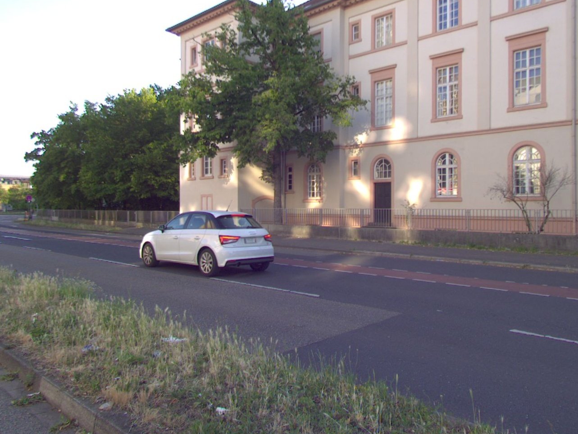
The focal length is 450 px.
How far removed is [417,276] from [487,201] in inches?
441

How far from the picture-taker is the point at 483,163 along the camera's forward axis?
19.9 metres

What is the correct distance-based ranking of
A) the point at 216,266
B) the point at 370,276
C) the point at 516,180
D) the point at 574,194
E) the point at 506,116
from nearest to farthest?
1. the point at 216,266
2. the point at 370,276
3. the point at 516,180
4. the point at 574,194
5. the point at 506,116

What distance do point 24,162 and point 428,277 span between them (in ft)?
152

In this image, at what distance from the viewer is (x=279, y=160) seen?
24.6 meters

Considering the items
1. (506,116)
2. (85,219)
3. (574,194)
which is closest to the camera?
(574,194)

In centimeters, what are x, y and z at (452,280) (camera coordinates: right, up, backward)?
(349, -131, -961)

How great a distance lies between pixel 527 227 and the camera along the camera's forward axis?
18.7 metres

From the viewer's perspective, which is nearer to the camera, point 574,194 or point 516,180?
point 516,180

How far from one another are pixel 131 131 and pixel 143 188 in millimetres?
4817

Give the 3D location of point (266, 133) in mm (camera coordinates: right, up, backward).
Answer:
(-952, 3478, -19060)

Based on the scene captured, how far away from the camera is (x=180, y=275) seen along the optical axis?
10168mm

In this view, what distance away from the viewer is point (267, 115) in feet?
62.9

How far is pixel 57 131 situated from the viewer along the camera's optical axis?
38311 millimetres

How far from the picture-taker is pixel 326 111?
2325 cm

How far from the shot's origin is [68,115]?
4127 centimetres

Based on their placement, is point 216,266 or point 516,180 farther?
point 516,180

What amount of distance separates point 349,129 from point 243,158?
6.22m

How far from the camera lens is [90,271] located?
10909 millimetres

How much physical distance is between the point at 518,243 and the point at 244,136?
13.0 meters

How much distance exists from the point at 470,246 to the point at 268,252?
395 inches

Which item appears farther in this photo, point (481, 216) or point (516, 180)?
point (481, 216)

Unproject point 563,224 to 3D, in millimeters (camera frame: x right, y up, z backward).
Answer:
(10988, -285, -17820)
